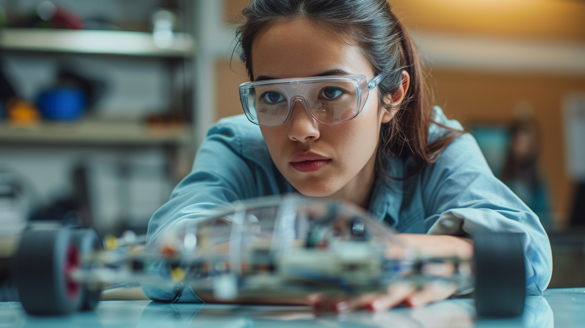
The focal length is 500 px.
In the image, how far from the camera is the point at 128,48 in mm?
2377

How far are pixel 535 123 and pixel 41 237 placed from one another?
3272 millimetres

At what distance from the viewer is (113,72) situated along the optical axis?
101 inches

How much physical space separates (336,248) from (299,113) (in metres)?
0.31

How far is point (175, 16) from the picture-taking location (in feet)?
8.27

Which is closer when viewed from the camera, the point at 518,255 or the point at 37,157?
the point at 518,255

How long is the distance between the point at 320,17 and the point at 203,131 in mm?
1746

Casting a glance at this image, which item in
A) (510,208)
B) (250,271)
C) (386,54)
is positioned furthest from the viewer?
(386,54)

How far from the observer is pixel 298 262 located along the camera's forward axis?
0.44m

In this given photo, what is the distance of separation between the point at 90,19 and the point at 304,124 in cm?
201

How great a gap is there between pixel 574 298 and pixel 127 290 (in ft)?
2.69

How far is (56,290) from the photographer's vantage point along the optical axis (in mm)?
499

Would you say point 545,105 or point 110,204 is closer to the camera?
point 110,204

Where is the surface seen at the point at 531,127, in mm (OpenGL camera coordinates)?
(1527, 235, -3180)

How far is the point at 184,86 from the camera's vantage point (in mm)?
2504

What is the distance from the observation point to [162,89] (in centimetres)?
263

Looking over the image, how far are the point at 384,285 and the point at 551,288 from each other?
48cm

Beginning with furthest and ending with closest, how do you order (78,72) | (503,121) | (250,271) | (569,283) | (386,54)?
1. (503,121)
2. (78,72)
3. (569,283)
4. (386,54)
5. (250,271)

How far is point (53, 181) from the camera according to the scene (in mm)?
2465

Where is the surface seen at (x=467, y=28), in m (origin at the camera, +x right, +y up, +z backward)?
(1.11, 0.86, -3.14)

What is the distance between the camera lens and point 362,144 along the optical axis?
816 mm

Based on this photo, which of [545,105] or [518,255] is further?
[545,105]

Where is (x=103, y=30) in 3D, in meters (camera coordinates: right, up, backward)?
(-0.89, 0.63, -2.36)
